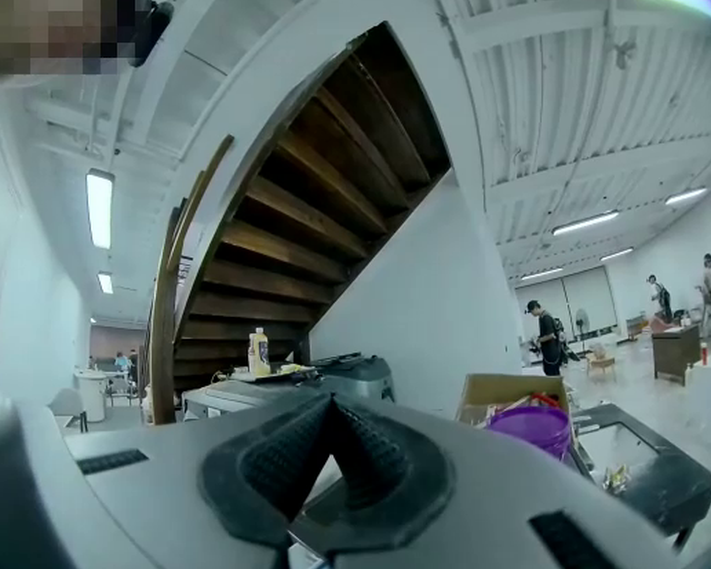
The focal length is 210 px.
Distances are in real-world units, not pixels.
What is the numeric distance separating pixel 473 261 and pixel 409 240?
54.3 centimetres

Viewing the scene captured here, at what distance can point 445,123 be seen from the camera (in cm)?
109.9

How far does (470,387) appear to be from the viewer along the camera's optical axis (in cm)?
101.9

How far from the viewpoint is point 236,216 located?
3.435 ft

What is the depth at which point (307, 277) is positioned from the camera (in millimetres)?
1769

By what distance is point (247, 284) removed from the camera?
1300mm

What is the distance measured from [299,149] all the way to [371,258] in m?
1.131

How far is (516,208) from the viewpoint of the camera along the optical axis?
2.542 m

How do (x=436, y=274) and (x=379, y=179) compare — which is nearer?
(x=379, y=179)

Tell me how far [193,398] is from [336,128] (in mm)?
1442

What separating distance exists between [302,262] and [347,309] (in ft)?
2.258

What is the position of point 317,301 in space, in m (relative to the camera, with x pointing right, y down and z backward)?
(-0.340, 0.148, -1.836)

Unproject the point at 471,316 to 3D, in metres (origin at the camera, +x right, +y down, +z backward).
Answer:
(0.868, 0.227, -1.444)

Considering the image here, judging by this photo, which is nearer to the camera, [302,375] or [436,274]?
[302,375]

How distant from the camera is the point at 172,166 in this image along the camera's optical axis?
1.166 metres

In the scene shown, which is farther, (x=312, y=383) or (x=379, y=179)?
(x=379, y=179)

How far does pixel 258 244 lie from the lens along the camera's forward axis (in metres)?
1.167

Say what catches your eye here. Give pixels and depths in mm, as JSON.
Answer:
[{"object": "staircase", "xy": [299, 194], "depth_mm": 1196}]
